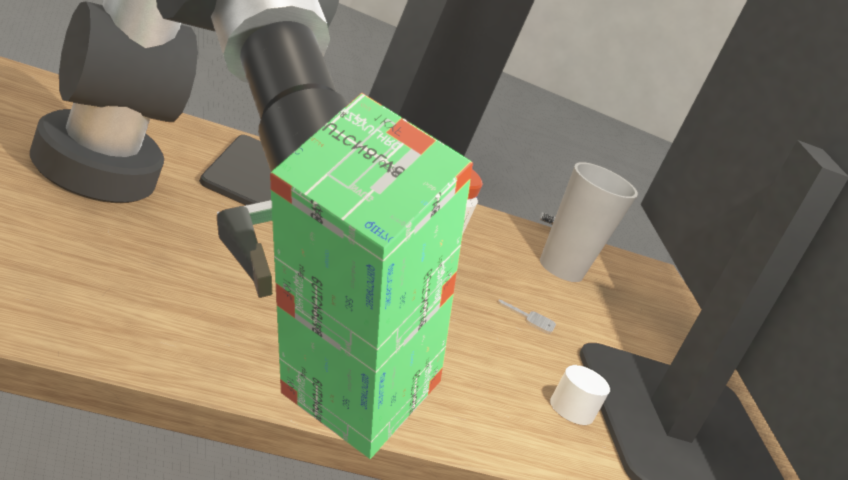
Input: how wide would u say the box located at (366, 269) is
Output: Approx. 9.7 centimetres
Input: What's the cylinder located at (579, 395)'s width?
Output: Approx. 4.0 centimetres
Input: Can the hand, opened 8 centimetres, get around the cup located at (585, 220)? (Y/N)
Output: Y
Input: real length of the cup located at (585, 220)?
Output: Approx. 12.6 centimetres
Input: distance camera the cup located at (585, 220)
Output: Approx. 133.2 centimetres
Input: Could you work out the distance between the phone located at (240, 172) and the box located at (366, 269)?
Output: Approx. 68.4 centimetres
